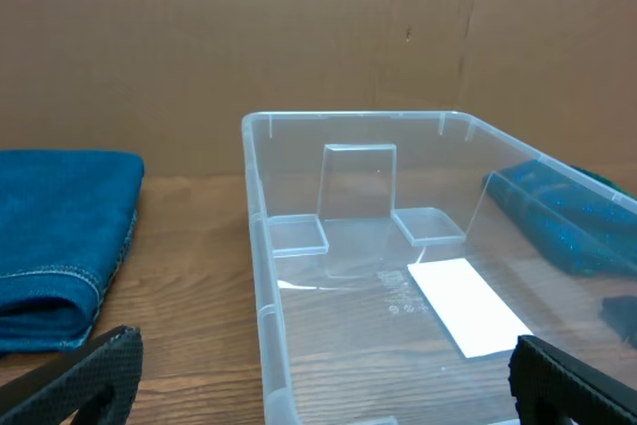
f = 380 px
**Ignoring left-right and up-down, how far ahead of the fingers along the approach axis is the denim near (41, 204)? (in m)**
0.277 m.

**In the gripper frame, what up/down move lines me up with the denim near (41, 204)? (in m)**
0.089 m down.

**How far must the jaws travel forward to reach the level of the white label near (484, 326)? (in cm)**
19.1 cm.

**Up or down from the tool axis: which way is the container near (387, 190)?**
Down.

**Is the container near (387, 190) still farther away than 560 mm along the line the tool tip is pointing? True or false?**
False.

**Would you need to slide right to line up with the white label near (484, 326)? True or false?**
True.

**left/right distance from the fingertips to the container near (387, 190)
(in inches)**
3.1 in right.

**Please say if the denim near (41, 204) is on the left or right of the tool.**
Left.

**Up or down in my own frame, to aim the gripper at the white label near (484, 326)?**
Down.

